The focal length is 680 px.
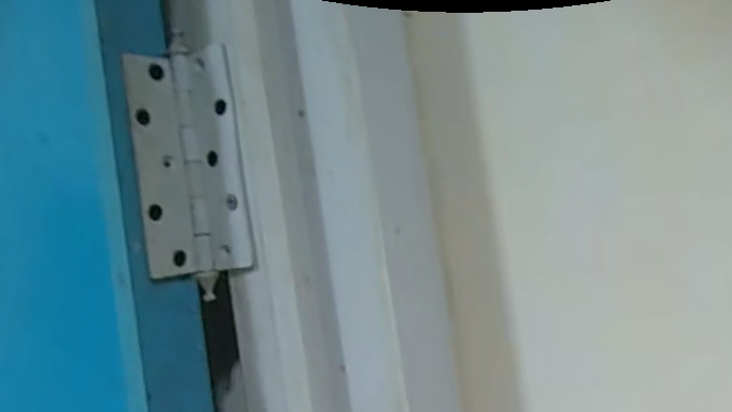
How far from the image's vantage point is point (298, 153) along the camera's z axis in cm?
30.1

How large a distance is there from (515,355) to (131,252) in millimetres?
181

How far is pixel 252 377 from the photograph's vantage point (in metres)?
0.335

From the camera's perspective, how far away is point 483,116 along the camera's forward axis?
294 millimetres

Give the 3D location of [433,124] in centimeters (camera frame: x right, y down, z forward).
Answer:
(3.0, -3.7, 30.4)

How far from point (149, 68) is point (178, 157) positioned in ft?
0.149

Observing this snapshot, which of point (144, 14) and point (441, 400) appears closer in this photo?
point (441, 400)

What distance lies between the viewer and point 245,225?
0.325 meters

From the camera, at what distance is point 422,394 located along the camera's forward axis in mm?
282

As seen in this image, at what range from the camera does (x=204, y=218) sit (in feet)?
1.113

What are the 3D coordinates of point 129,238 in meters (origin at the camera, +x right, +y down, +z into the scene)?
(-0.110, 0.015, 0.316)

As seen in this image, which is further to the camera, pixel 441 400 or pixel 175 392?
pixel 175 392

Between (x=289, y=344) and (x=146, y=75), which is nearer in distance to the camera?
(x=289, y=344)

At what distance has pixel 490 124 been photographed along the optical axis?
0.292 m

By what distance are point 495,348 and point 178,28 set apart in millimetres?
221

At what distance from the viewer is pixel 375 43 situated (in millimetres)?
292

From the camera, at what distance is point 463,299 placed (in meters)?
0.306

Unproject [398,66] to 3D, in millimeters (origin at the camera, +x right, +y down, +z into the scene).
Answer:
(14, -62, 301)

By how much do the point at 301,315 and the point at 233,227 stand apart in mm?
64

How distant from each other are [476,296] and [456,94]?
9.0cm
